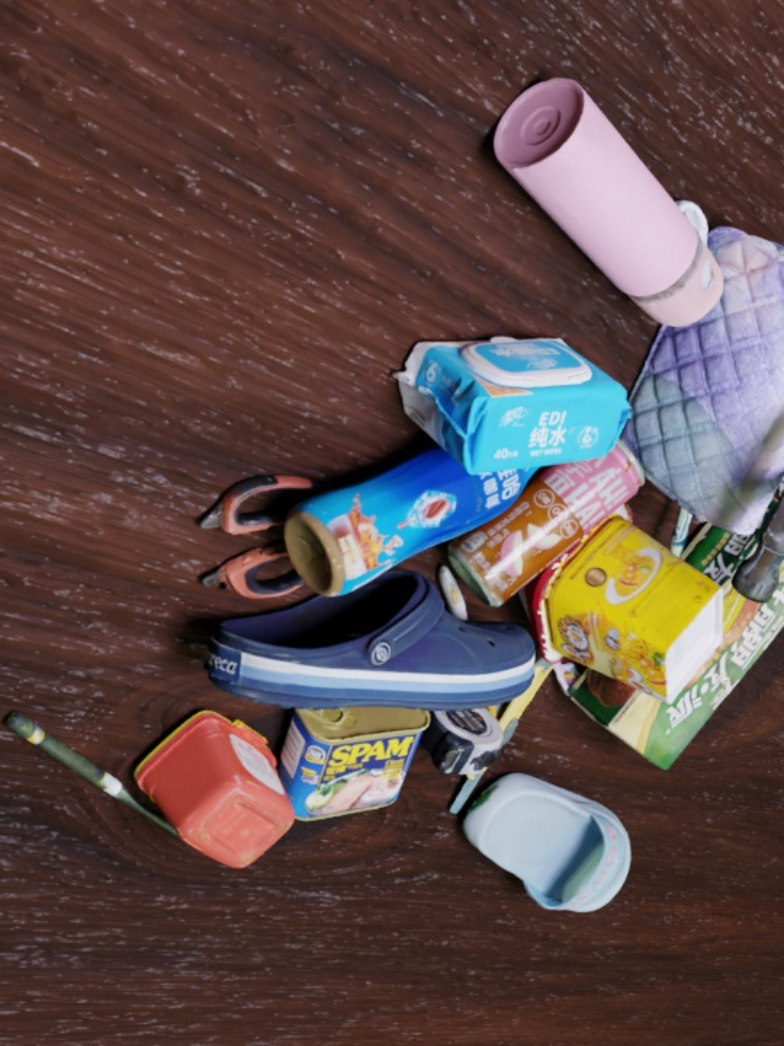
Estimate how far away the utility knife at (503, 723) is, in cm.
111.4
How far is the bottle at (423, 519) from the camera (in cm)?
89.3
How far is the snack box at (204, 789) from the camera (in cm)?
93.0
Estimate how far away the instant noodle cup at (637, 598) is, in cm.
101.3
